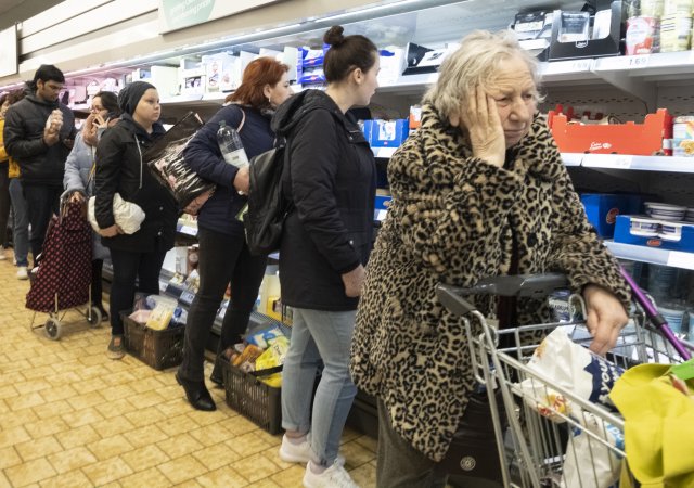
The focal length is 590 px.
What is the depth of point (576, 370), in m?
1.045
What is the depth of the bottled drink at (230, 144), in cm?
269.5
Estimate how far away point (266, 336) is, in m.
3.031
